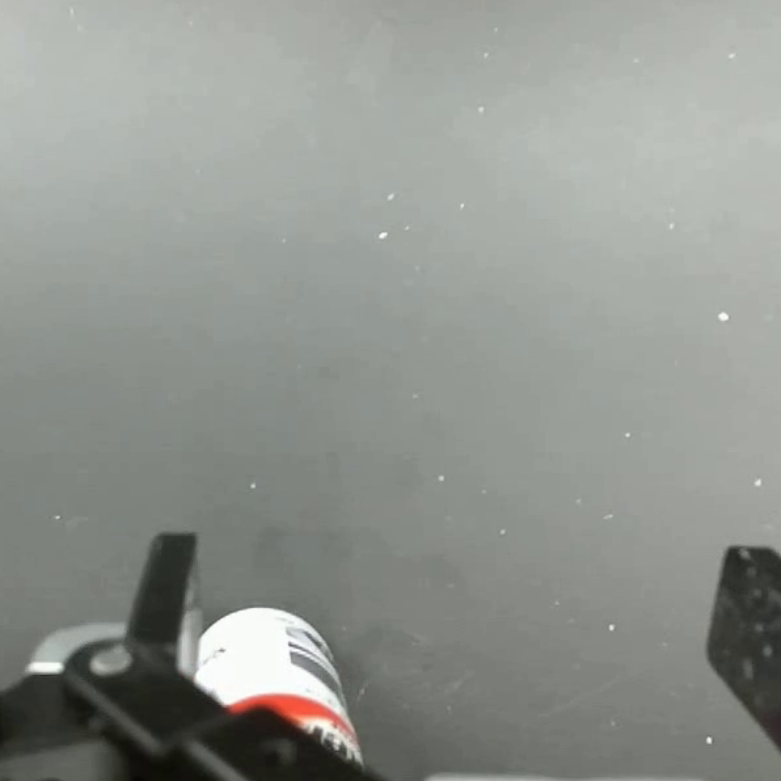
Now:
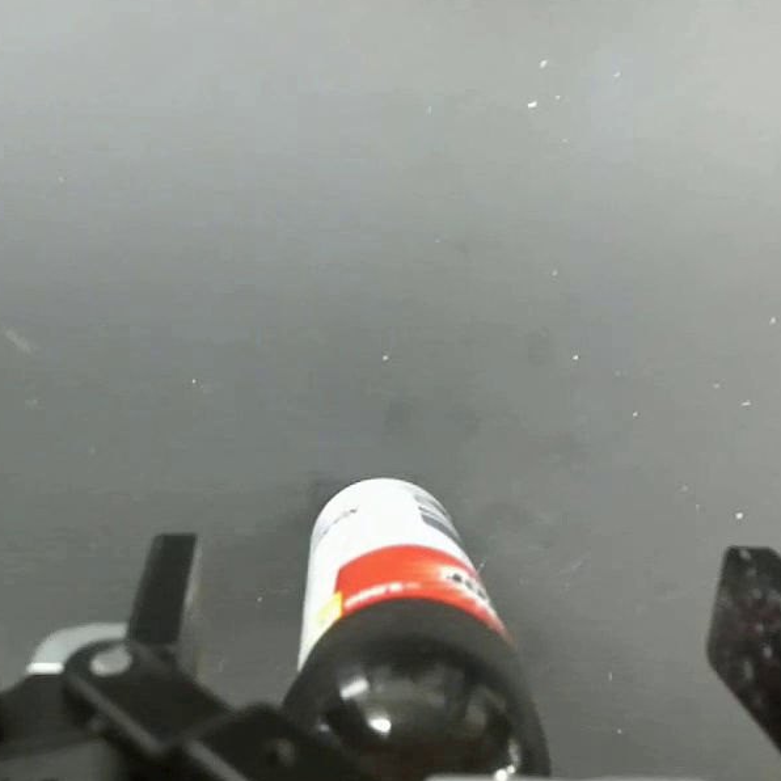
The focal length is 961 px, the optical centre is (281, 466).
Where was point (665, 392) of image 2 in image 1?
[530, 508]
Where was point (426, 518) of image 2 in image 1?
[297, 656]
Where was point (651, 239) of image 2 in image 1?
[507, 360]
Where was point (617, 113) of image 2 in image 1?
[465, 241]
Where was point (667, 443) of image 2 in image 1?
[537, 558]
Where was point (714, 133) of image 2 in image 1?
[558, 258]
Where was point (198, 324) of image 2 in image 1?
[60, 458]
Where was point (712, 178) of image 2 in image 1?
[559, 301]
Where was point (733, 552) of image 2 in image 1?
on the gripper
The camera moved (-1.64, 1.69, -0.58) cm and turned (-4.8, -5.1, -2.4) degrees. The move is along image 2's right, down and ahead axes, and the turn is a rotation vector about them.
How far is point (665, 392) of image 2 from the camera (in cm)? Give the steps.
Same point in image 1: (530, 508)
Lens distortion: small
With the camera's turn undone = (530, 508) rotated by (4.8, 5.1, 2.4) degrees = (623, 440)
Disparity in y = 440 - 392 = 48 px
Pixels from centre = 440 - 466 = -26 px
Depth = (focal length × move down - pixels from centre × move ahead) / disparity = (961 × 1.69 - (-26) × (-0.58)) / 48 = (1624.09 - 15.08) / 48 = 1609.01 / 48 = 33.5 cm
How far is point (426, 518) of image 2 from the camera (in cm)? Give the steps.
Same point in image 1: (297, 656)
Lens distortion: small
With the camera's turn undone = (297, 656) rotated by (4.8, 5.1, 2.4) degrees = (376, 577)
Disparity in y = 577 - 518 = 59 px
Pixels from centre = 577 - 466 = 111 px
Depth = (focal length × move down - pixels from centre × move ahead) / disparity = (961 × 1.69 - 111 × (-0.58)) / 59 = (1624.09 - (-64.38)) / 59 = 1688.47 / 59 = 28.6 cm
